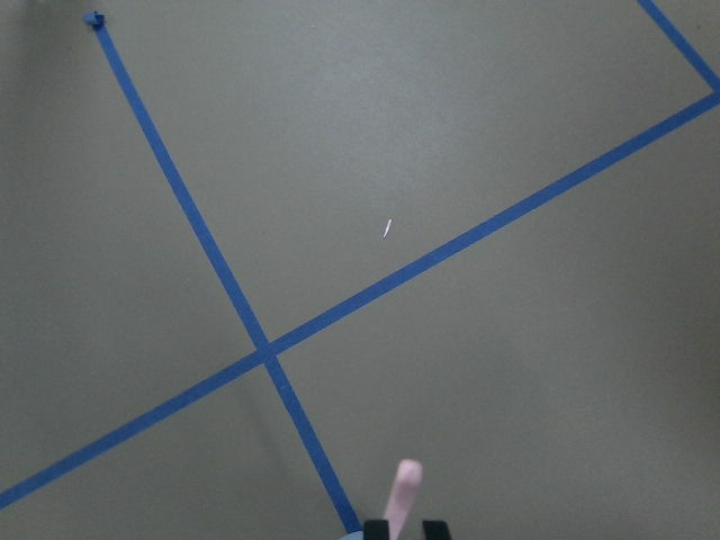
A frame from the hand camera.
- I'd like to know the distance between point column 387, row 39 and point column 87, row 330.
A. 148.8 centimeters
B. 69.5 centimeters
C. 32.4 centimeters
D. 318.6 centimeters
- C
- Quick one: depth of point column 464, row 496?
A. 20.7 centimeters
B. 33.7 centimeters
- B
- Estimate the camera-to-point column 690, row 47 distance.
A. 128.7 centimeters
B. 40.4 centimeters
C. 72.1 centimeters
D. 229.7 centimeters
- B
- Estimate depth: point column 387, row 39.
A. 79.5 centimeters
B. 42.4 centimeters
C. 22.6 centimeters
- B
